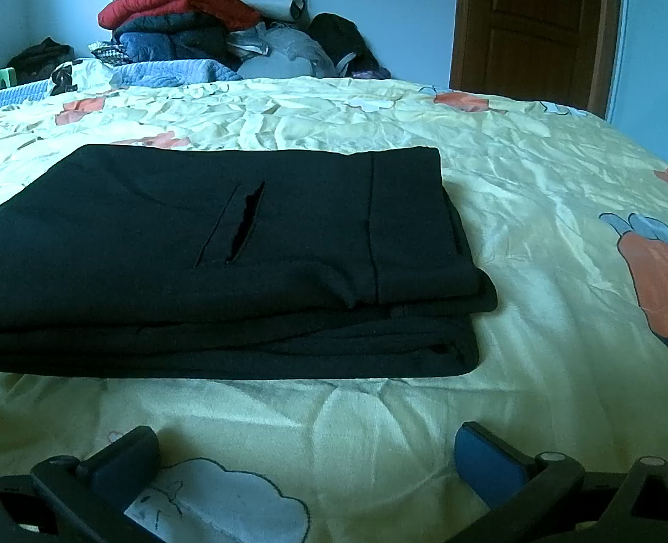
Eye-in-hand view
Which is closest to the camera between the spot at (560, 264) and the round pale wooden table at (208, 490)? No round pale wooden table in view.
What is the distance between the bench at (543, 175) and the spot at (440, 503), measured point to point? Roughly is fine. Not in the image.
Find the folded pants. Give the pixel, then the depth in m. (191, 262), 0.20 m
